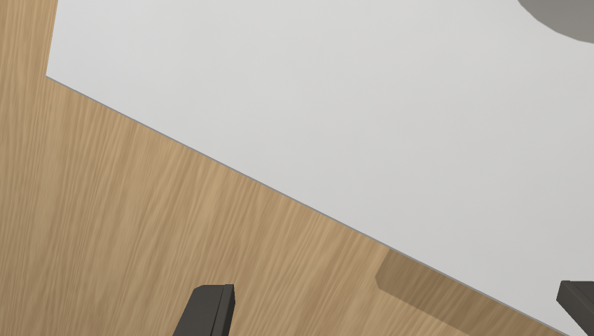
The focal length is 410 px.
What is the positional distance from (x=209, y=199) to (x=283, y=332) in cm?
40.2

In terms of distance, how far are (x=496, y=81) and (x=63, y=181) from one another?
4.097 feet

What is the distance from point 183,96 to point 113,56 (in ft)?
0.171

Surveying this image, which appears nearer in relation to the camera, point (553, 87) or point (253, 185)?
point (553, 87)

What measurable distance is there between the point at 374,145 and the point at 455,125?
0.041 m

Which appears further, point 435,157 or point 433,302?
point 433,302

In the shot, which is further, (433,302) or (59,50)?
(433,302)

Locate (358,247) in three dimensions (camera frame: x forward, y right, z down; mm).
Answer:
(952, 144, 187)

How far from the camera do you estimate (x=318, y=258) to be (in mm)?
989

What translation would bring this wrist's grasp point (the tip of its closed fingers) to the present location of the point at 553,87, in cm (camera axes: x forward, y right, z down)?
(10.2, 9.6, -6.1)

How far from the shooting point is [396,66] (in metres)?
0.200

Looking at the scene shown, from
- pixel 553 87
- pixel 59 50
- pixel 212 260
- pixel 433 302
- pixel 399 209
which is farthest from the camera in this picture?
pixel 212 260

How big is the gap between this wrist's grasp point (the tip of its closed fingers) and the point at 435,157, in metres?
0.137

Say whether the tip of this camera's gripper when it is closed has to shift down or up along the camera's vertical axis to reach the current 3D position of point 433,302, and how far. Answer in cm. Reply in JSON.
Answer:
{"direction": "down", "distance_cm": 28.4}

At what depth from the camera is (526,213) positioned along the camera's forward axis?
19.8 centimetres

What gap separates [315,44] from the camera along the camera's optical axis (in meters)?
0.209

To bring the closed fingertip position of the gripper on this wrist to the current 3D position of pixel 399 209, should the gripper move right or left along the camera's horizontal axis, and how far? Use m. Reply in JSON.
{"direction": "right", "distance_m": 0.035}

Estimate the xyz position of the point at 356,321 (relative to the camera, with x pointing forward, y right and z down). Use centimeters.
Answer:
(99.8, 14.6, 37.9)

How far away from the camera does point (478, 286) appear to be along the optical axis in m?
0.213

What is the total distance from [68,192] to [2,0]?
0.544 metres

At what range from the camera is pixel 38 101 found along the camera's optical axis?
3.710 feet

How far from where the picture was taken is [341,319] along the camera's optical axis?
1009 mm

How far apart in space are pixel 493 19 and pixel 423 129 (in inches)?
2.28

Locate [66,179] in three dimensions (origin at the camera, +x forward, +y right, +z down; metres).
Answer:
(1.166, -0.664, 0.033)

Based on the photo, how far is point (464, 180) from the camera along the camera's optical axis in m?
0.203

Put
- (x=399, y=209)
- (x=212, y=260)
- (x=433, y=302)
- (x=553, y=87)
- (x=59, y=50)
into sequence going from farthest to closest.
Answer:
1. (x=212, y=260)
2. (x=433, y=302)
3. (x=59, y=50)
4. (x=399, y=209)
5. (x=553, y=87)

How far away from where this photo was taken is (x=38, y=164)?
1.184 meters
